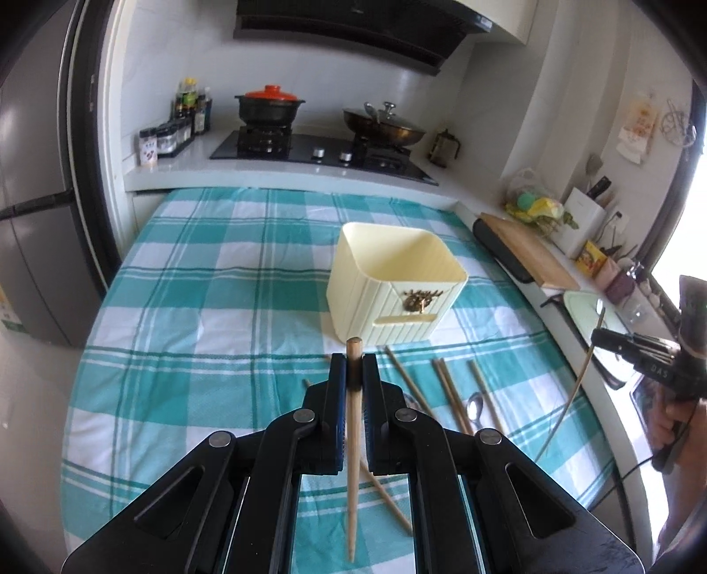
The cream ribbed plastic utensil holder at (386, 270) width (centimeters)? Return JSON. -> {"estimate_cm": 18.1}
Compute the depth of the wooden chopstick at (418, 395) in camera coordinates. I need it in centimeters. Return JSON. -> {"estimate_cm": 33.5}
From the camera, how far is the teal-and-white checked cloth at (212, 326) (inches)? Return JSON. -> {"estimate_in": 13.4}
